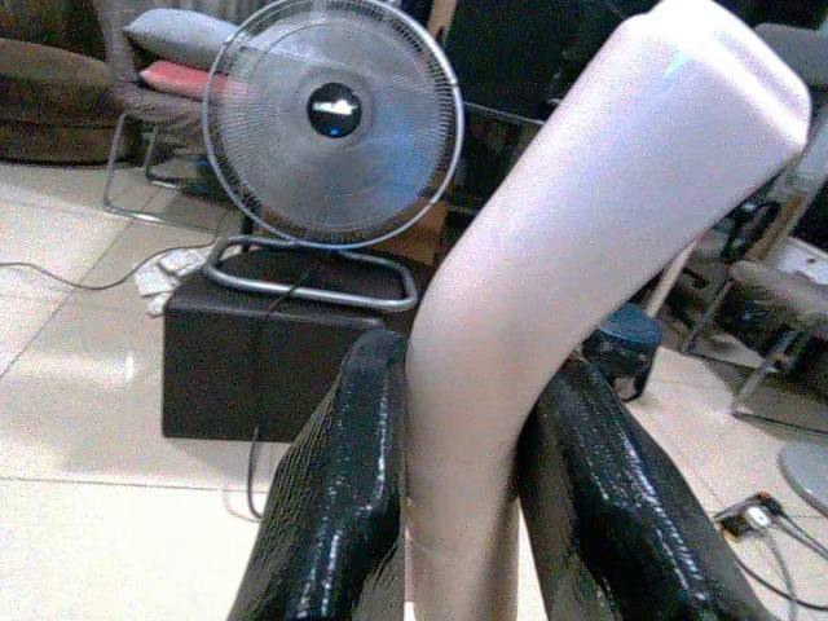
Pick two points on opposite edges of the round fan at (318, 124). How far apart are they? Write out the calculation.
Real size ~ 43.5 cm
Edge pixels: (203, 124), (462, 124)
Apparent size = 462 - 203 = 259 px
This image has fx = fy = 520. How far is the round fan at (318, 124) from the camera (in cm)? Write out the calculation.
Depth = focal length * real size / apparent size = 520 * 43.5 / 259 = 87.3 cm
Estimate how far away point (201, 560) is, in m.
0.788
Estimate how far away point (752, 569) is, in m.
1.029
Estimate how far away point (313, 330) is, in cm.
90.1
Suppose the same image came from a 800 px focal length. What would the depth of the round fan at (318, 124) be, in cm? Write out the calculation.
Depth = focal length * real size / apparent size = 800 * 43.5 / 259 = 134.4 cm
